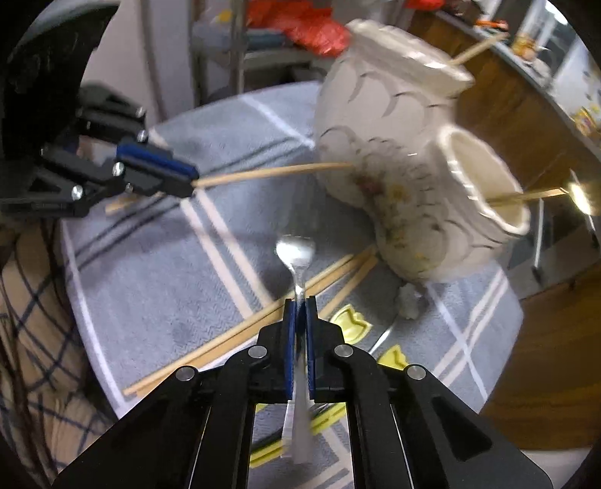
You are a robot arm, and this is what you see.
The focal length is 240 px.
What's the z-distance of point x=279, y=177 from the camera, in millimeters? 198 millimeters
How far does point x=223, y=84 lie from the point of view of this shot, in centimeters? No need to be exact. 71 centimeters
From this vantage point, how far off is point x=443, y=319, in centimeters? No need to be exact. 17 centimeters
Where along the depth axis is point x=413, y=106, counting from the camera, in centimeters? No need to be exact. 10 centimeters
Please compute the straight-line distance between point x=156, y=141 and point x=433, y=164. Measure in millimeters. 248 millimeters
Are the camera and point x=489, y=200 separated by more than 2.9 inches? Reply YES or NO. YES
